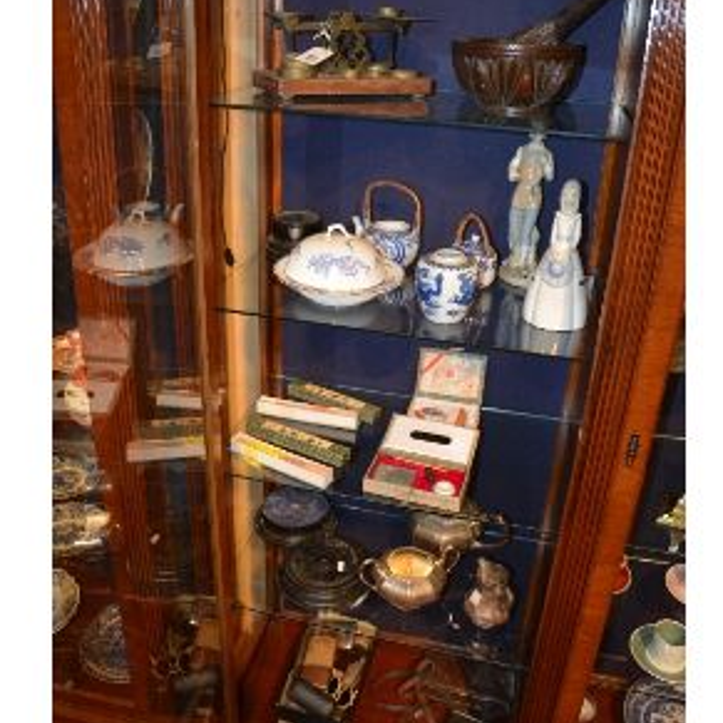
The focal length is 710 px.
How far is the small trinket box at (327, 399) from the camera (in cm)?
145.1
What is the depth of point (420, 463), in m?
1.310
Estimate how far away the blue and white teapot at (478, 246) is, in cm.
123.7
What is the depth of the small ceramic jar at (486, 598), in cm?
142.2
